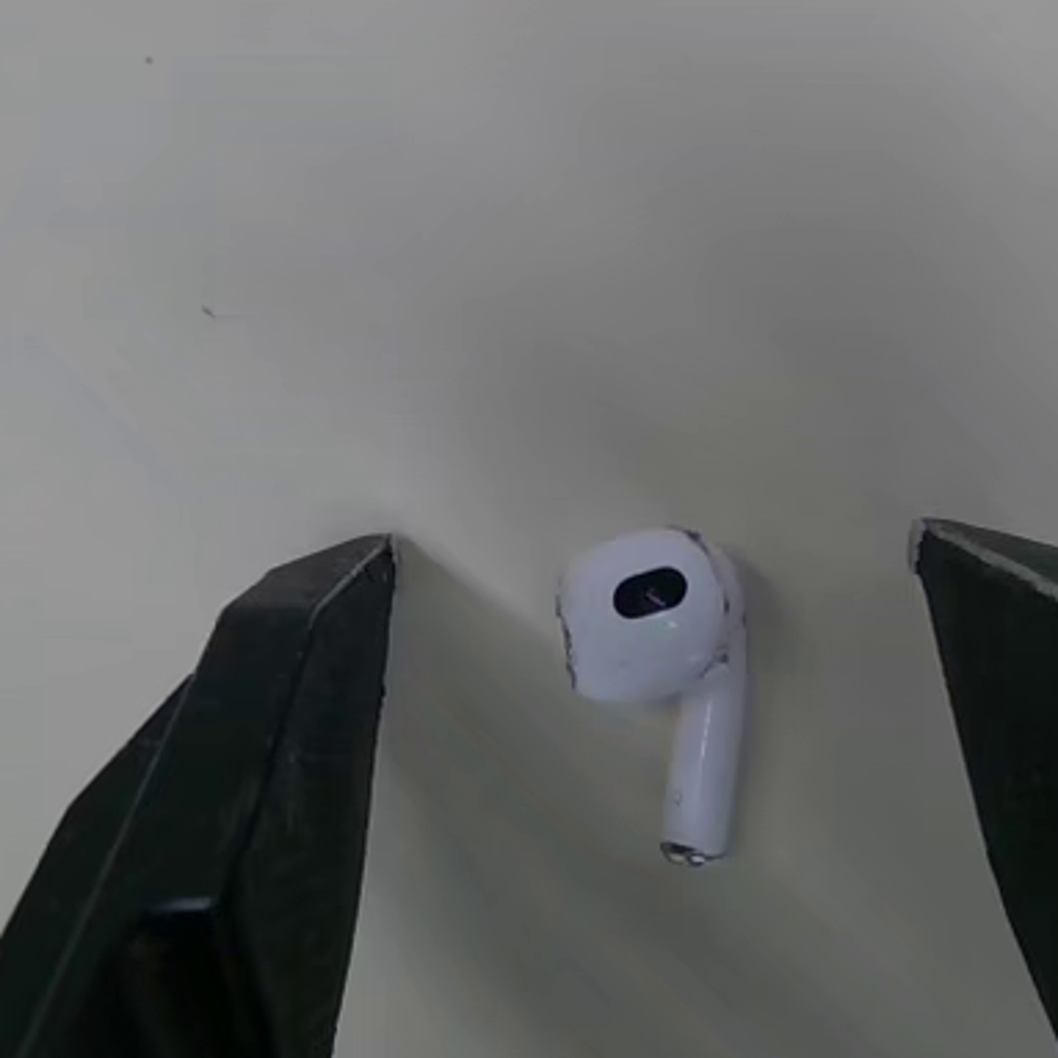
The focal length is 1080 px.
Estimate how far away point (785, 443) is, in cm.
10.4
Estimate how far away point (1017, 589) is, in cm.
8.1
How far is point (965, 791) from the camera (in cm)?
10.1
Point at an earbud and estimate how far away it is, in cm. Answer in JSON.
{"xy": [653, 611], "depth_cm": 9.4}
